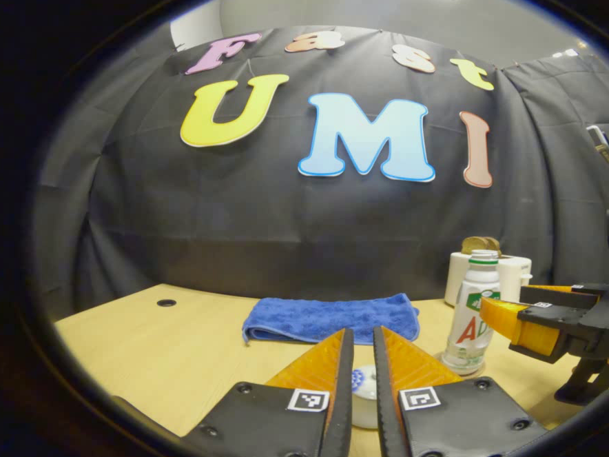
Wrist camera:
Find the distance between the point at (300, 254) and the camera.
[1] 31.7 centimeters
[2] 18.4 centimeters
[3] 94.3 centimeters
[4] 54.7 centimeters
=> 4
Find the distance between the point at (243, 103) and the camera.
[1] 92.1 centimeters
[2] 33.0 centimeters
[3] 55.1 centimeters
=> 3
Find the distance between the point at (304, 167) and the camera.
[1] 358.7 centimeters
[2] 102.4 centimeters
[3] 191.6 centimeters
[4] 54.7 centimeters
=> 4
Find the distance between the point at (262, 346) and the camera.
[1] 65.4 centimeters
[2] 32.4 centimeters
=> 2
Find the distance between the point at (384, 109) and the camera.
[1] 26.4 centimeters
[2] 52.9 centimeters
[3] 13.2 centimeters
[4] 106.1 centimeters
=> 2
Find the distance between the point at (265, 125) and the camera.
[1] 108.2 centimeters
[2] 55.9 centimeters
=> 2
